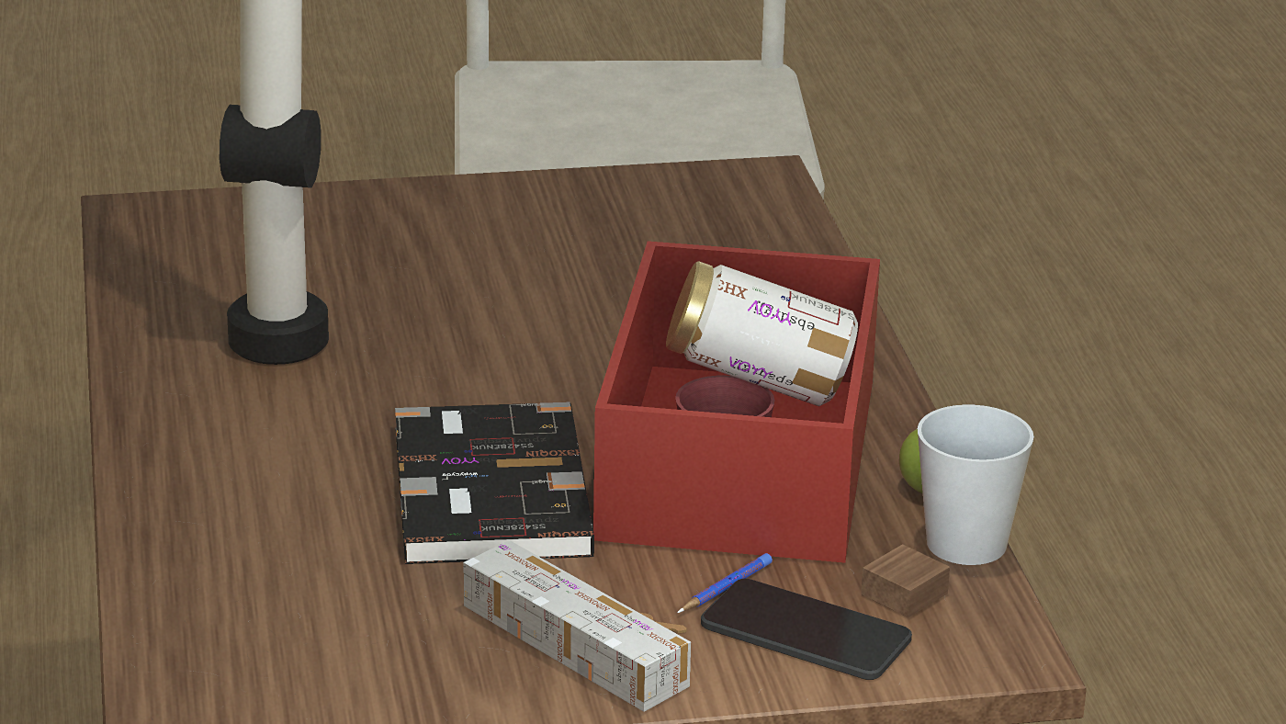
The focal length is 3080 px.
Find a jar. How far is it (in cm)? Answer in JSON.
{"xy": [762, 333], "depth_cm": 245.4}
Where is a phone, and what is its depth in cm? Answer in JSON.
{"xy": [806, 628], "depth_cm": 231.9}
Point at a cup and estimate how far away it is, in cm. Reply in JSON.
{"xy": [971, 480], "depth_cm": 237.1}
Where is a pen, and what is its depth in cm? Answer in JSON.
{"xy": [727, 582], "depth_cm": 237.6}
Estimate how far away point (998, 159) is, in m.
4.859
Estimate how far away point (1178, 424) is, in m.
4.112
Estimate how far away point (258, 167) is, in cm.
261.1
